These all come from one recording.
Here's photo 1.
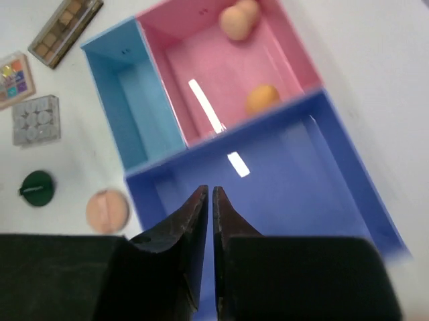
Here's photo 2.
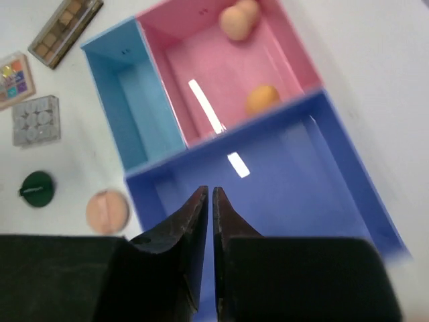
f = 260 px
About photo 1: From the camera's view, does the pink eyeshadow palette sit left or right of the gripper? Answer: Left.
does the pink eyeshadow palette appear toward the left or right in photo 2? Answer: Left.
